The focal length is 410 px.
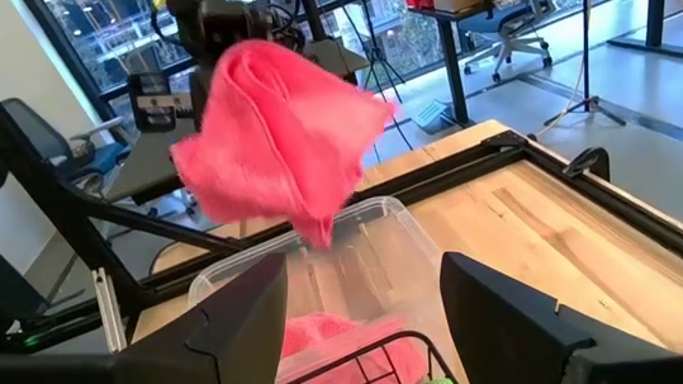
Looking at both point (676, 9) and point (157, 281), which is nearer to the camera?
point (157, 281)

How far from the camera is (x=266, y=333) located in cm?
8.2

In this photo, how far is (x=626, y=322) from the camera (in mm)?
424

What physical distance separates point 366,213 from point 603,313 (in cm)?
27.6

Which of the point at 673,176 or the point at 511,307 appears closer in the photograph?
the point at 511,307

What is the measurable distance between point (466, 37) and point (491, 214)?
336.9 centimetres

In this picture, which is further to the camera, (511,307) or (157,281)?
(157,281)

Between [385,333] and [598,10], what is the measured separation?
4506 millimetres

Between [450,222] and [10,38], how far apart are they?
11.697 ft

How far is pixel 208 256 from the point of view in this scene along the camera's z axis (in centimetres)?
73.8

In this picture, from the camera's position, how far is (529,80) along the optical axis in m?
3.12

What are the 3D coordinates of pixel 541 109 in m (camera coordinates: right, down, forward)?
(1.298, -0.534, 2.697)

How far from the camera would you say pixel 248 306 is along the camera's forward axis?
0.241 feet

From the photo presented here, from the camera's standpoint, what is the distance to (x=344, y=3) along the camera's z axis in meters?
3.33

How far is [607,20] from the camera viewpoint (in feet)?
11.63

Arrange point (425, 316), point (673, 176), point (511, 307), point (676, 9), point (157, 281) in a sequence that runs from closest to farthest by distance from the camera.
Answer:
point (511, 307), point (425, 316), point (157, 281), point (673, 176), point (676, 9)

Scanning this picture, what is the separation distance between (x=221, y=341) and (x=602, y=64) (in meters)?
3.60

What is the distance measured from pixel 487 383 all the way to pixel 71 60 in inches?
155.08

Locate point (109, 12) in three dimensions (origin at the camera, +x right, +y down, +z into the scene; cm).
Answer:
(-178.9, -138.8, 312.5)

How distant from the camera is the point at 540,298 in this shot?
0.256 ft

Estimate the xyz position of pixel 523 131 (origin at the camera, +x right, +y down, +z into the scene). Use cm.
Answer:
(112.3, -37.5, 256.0)

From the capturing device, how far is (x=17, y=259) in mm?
2800

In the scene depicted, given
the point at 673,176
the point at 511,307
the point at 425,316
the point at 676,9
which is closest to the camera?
the point at 511,307
